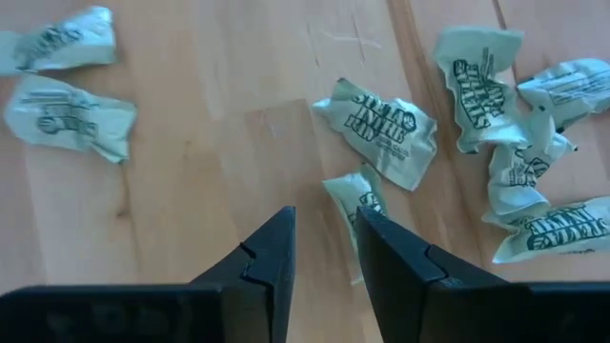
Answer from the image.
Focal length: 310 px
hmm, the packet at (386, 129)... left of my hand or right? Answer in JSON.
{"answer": "right"}
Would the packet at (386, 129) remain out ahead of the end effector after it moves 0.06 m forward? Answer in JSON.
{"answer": false}
